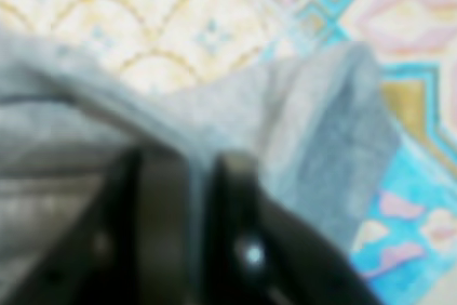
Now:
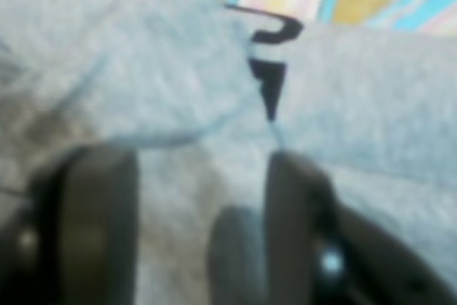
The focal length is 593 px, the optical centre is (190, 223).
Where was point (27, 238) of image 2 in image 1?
on the gripper
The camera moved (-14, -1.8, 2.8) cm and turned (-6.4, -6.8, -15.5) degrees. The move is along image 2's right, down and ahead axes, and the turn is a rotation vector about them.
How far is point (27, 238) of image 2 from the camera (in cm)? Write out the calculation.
In image 1: it moves with the camera, so can't triangulate
Estimated depth ≈ 9.0 cm
